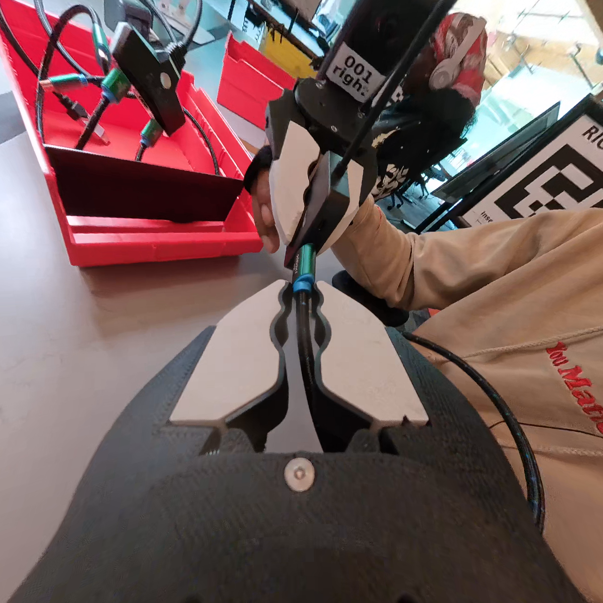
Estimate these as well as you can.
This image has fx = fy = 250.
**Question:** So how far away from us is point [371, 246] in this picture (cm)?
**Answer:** 38.2

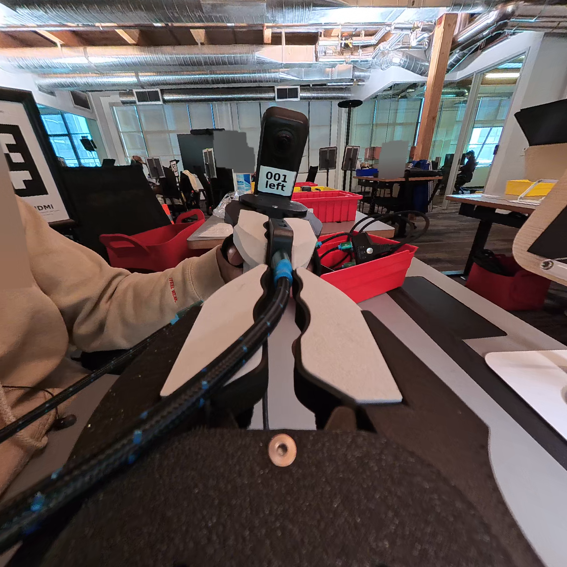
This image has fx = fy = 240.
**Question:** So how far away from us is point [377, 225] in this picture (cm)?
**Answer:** 93.2

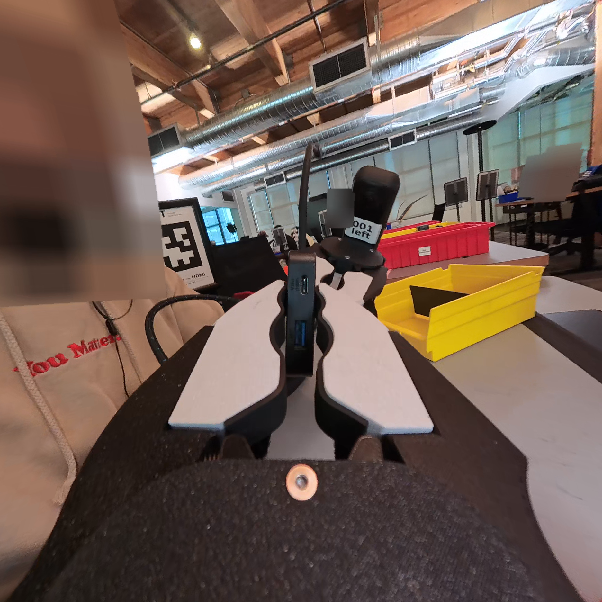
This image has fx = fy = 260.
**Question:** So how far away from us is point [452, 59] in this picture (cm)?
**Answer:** 329.0

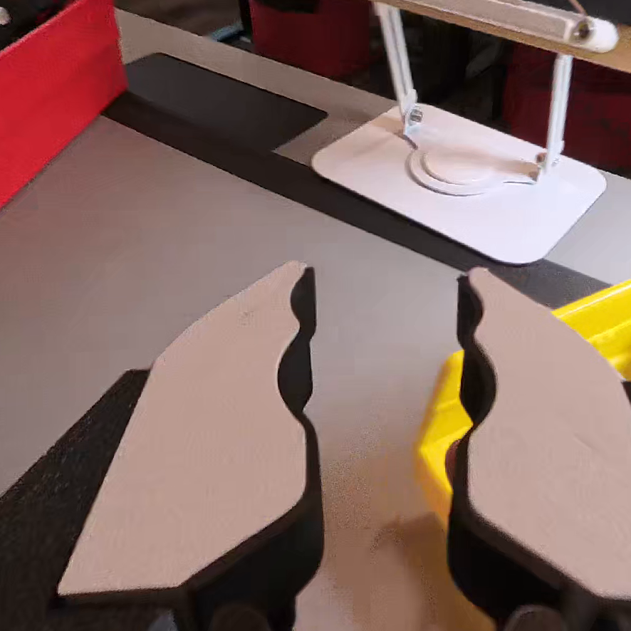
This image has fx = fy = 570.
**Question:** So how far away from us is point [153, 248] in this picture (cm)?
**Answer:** 45.0

